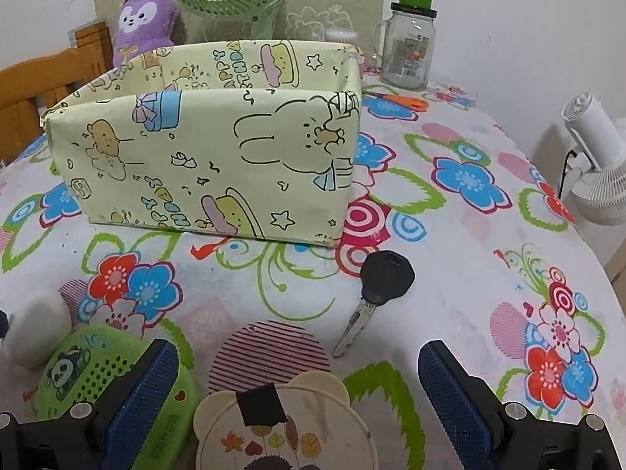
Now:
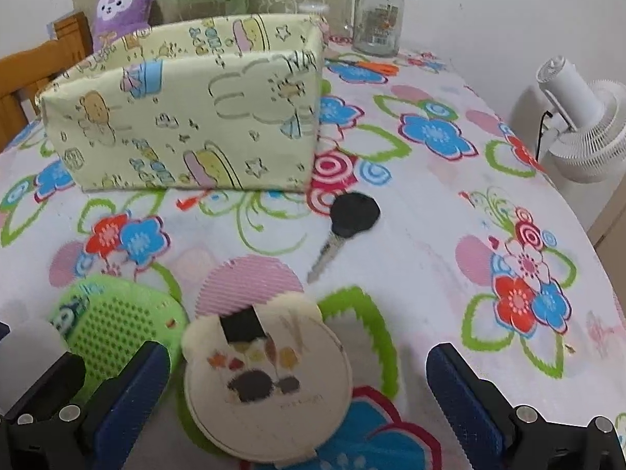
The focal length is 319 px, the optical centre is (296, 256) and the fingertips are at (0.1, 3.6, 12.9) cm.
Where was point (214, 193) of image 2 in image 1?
[233, 242]
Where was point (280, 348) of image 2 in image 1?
[302, 433]
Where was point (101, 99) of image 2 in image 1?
[110, 129]
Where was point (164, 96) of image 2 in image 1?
[182, 132]
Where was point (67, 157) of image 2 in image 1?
[73, 186]
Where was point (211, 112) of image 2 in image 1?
[234, 155]
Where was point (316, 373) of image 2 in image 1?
[340, 461]
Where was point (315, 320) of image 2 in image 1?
[341, 401]
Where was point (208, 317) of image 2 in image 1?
[223, 393]
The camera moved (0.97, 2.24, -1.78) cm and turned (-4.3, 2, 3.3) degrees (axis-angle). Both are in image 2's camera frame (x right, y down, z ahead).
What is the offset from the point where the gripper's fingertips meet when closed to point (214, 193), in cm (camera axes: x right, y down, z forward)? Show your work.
In image 1: (233, 242)
Lens distortion: small
Without the rotation = (233, 242) rotated by (4.3, -2, -3.3) degrees = (220, 222)
Parallax in y = 222 − 193 = 29 px
Pixels from centre = 222 − 256 = -34 px
Depth = (focal length × move down − pixels from centre × move ahead) ÷ parallax = (319 × 2.24 − (-34) × (-1.78)) ÷ 29 = (714.56 − 60.52) ÷ 29 = 654.04 ÷ 29 = 22.6 cm
Right of the camera ≈ -6.0 cm
Down from the camera ≈ -4.6 cm
Offset = (right, down, depth) − fingertips = (-6.0, -4.6, 22.6) − (0.1, 3.6, 12.9) = (-6.1, -8.2, 9.7) cm
Would the fingertips close on that exact spot? no
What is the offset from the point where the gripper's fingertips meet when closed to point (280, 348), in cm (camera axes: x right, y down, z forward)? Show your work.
In image 1: (302, 433)
Lens distortion: too large to triangulate
Estimated depth ≈ 13.9 cm
Right of the camera = (x − centre x) × depth ÷ focal length = (280 − 296) × 13.9 ÷ 319 = -0.7 cm
Down from the camera = (y − centre y) × depth ÷ focal length = (348 − 256) × 13.9 ÷ 319 = 4.0 cm
Offset = (right, down, depth) − fingertips = (-0.7, 4.0, 13.9) − (0.1, 3.6, 12.9) = (-0.8, 0.4, 1.0) cm
Would the fingertips close on that exact spot? maybe
